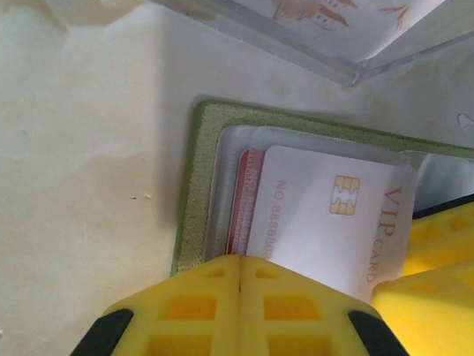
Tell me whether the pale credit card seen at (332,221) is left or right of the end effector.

right

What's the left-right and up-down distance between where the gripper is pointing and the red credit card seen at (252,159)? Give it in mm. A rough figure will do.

3 right; 30 up

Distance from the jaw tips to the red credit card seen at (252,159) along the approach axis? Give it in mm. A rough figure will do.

9

